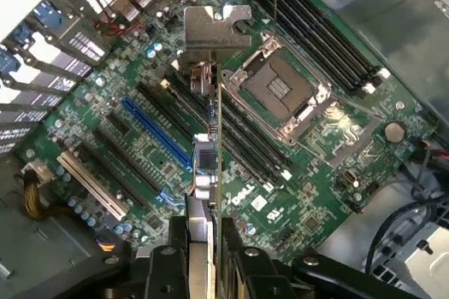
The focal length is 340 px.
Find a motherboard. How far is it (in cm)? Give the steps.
Pixel: (322, 126)
Opposite edges: (115, 33), (333, 230)
Size in the image = √((333 − 115)² + (230 − 33)²) = 294 px
Real size ≈ 29.1 cm
Distance from the camera = focal length × real size / size in the image = 340 × 29.1 / 294 = 33.7 cm
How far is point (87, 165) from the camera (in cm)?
33.4
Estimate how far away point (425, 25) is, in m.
0.253
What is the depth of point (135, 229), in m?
0.335
